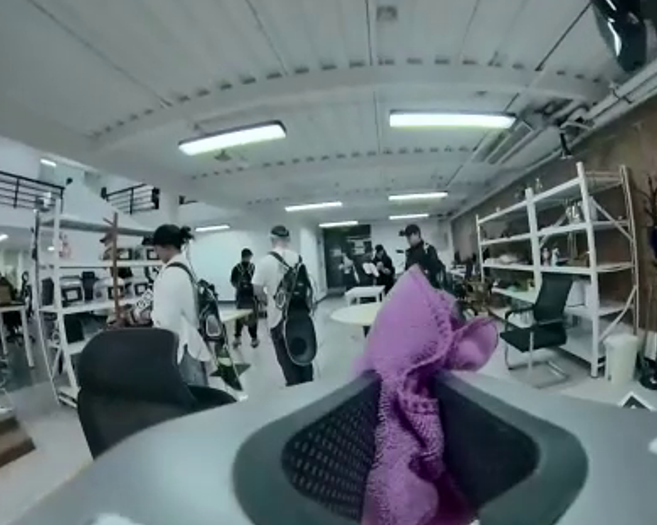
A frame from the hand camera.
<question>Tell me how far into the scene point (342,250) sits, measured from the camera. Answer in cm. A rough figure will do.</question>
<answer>Approximately 399 centimetres.</answer>
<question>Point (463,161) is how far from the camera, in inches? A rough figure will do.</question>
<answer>Approximately 126 inches.</answer>
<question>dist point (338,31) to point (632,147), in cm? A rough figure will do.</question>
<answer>Approximately 288 centimetres.</answer>
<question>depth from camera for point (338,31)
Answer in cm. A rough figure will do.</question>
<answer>Approximately 149 centimetres.</answer>
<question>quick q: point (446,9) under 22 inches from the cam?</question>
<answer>No.</answer>
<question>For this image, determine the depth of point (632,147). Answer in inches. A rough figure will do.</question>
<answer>Approximately 45 inches.</answer>
